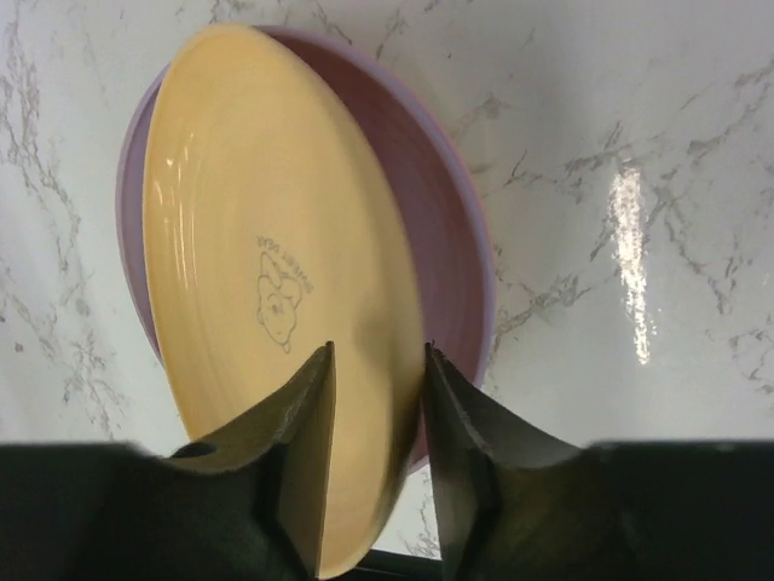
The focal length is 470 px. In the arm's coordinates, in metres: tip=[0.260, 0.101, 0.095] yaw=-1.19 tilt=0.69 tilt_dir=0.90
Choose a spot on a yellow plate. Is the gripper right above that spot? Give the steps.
Yellow plate: at (248, 242)
Spot straight below the gripper: (446, 289)
Error right in the image ≈ -0.081 m
Error up in the image ≈ 0.024 m
Image right, in the arm's axes = (cos(yaw), sin(yaw)) = (cos(-1.19), sin(-1.19)) = (0.372, -0.928)
Image up, in the arm's axes = (-sin(yaw), cos(yaw)) = (0.928, 0.372)
Move = error right · image right + error up · image up = -0.081 · (0.372, -0.928) + 0.024 · (0.928, 0.372) = (-0.008, 0.084) m
Goal = tip + move = (0.260, 0.101) + (-0.008, 0.084) = (0.252, 0.185) m
Length of the move = √((-0.008)² + 0.084²) = 0.084 m
Lined up (within 0.02 m)? 0.084 ≥ 0.02, so no
